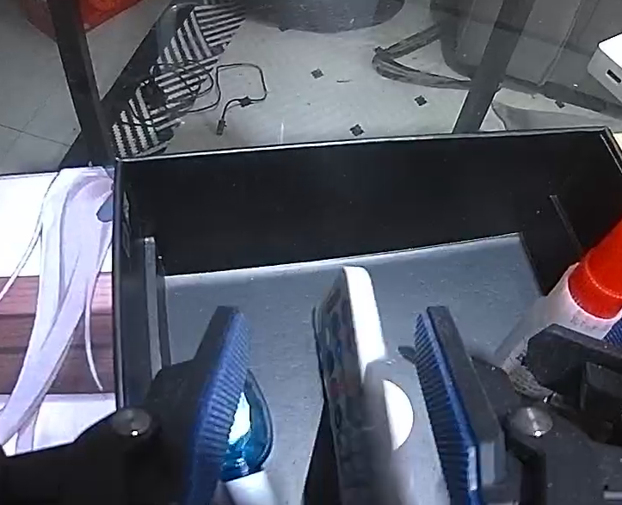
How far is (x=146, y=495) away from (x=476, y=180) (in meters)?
0.16

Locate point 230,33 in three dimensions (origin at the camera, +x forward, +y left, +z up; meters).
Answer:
(0.300, 0.050, 0.132)

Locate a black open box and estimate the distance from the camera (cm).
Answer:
(363, 206), 18.8 cm

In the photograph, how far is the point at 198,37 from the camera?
29.6 cm

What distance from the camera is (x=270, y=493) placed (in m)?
0.17

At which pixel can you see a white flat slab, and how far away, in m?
(359,386), 0.125 m

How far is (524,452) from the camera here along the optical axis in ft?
0.24

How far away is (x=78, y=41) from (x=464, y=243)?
0.25 metres

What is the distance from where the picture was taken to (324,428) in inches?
7.16

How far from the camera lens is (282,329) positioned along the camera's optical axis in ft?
0.65

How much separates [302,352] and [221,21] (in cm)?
21.8

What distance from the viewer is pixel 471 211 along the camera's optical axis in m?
0.21

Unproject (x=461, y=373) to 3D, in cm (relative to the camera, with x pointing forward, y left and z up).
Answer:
(9.6, -2.8, -2.3)

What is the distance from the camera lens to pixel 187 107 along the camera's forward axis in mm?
265

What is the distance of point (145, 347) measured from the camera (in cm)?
15.2

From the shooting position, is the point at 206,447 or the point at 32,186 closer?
the point at 206,447

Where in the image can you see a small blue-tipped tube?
(248, 436)

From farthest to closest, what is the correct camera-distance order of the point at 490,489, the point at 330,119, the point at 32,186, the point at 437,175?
the point at 330,119 → the point at 32,186 → the point at 437,175 → the point at 490,489

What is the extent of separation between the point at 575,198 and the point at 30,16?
0.35 m

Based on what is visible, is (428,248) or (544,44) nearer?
(428,248)
